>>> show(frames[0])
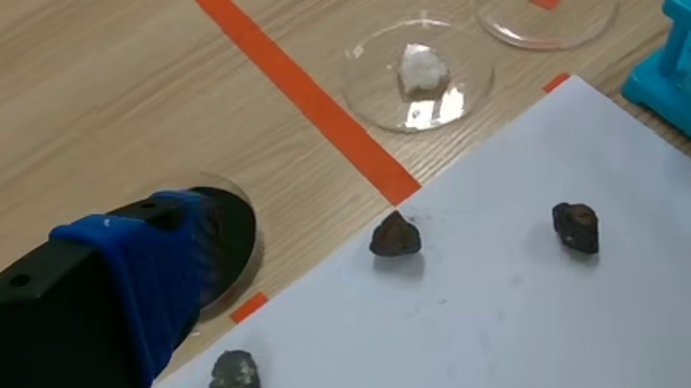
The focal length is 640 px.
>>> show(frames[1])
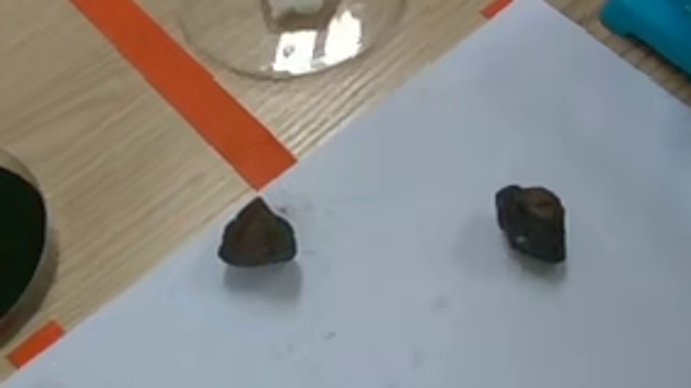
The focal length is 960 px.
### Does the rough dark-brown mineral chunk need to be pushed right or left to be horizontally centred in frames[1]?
left

